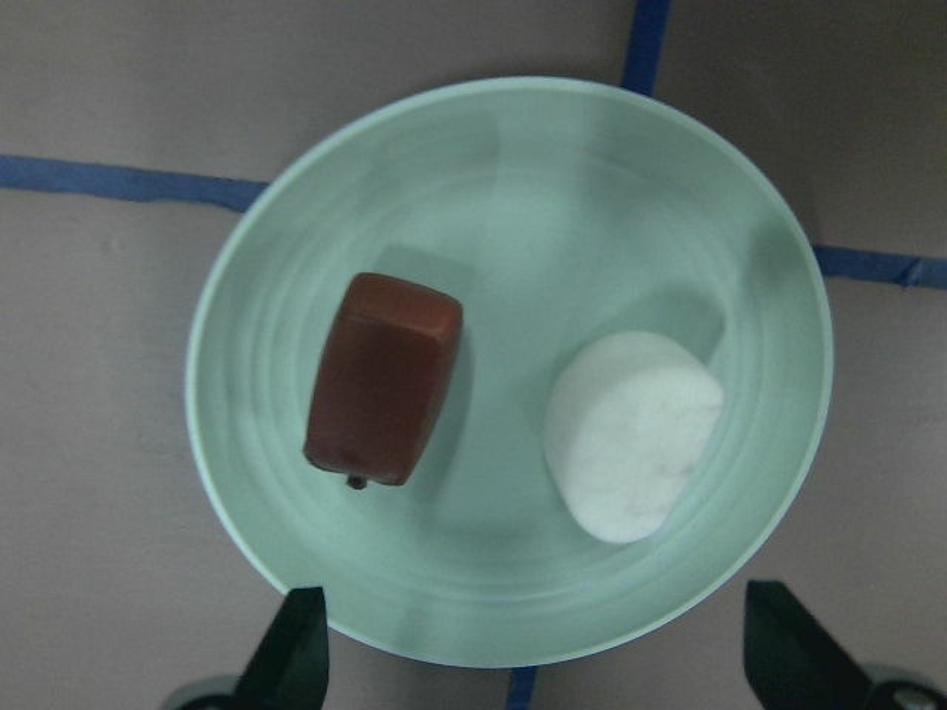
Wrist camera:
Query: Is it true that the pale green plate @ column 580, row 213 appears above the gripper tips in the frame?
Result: yes
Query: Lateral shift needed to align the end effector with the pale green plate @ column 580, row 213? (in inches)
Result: right 0.7 in
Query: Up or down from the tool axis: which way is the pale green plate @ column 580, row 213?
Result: up
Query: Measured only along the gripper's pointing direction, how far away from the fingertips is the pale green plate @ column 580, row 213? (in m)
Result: roughly 0.063 m
